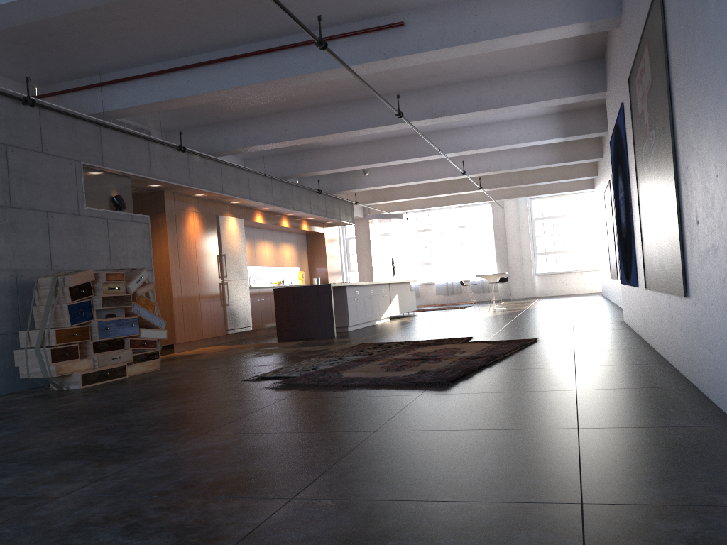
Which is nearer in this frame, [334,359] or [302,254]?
[334,359]

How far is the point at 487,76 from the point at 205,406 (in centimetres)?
713

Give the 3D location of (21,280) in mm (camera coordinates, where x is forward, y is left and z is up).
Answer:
(7016, 4114, 62)

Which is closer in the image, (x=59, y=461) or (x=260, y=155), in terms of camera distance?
(x=59, y=461)

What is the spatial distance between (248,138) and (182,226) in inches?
76.0

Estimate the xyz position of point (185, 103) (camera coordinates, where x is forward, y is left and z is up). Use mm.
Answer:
(8385, 2731, 2432)

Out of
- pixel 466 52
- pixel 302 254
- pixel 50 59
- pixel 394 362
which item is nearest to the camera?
pixel 394 362

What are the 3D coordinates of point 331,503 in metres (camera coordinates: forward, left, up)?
(2.40, 0.22, -0.83)

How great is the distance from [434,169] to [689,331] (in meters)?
12.3

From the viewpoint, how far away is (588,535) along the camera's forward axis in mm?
1918

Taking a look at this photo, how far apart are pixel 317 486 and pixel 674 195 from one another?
3100 millimetres

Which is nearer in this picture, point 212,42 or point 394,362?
point 394,362

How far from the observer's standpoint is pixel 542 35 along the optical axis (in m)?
6.99

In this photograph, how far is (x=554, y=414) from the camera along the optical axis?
143 inches

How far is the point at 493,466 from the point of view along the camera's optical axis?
2702 mm

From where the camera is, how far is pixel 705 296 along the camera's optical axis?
11.8ft

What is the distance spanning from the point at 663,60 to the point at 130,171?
7.24 metres

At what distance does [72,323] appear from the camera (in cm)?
678

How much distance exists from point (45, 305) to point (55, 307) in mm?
160

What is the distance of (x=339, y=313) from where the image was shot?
40.8ft

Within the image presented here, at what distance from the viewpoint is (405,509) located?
2273mm

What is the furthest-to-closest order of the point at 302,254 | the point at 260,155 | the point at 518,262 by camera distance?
the point at 518,262, the point at 302,254, the point at 260,155

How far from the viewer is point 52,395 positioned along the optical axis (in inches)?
247
